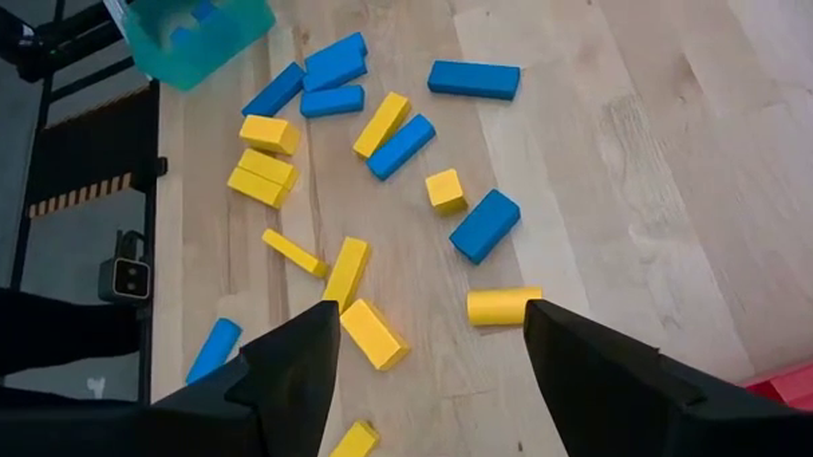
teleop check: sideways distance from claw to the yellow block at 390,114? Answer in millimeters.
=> 15 mm to the left
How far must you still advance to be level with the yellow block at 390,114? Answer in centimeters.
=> ~37.8 cm
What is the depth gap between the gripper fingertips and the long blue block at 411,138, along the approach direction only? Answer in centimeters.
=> ~35.4 cm
